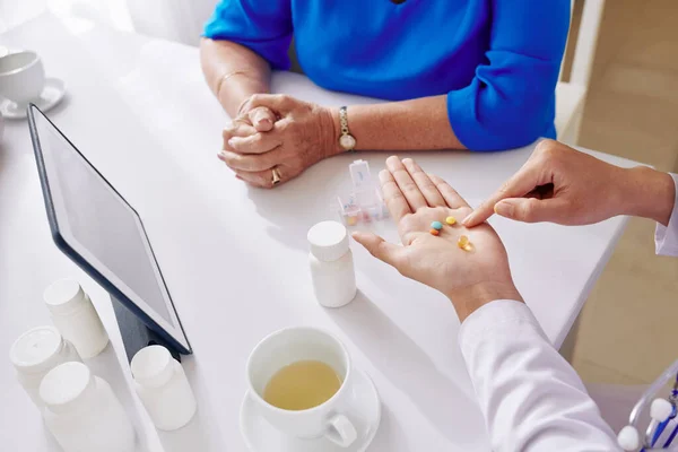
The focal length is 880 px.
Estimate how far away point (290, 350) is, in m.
0.719
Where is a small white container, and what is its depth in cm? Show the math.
Position in the image: (331, 264)
Endpoints: (326, 222), (337, 306)
Span in pixels = sqrt((337 - 326)^2 + (306 - 222)^2) = 85 px
Real span ≈ 7.6 cm
Depth = focal length * real span / span in pixels = 880 * 7.6 / 85 = 78.7 cm
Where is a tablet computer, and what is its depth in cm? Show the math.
Position in the image: (101, 232)
Endpoints: (28, 107), (182, 351)
Span in pixels = sqrt((182 - 28)^2 + (351 - 107)^2) = 289 px
Real span ≈ 24.1 cm
Depth = focal length * real span / span in pixels = 880 * 24.1 / 289 = 73.4 cm
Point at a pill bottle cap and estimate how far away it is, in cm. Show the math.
Position in the image: (36, 350)
Endpoints: (14, 365), (60, 335)
Span in pixels = sqrt((60 - 14)^2 + (365 - 335)^2) = 55 px
Real span ≈ 4.5 cm
Depth = focal length * real span / span in pixels = 880 * 4.5 / 55 = 72.0 cm
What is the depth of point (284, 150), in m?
0.952
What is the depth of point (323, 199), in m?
0.927
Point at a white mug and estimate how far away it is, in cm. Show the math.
Position in the image: (294, 353)
Endpoints: (274, 332), (344, 446)
Span in pixels = sqrt((344 - 274)^2 + (446 - 332)^2) = 134 px
Real span ≈ 10.7 cm
Depth = focal length * real span / span in pixels = 880 * 10.7 / 134 = 70.3 cm
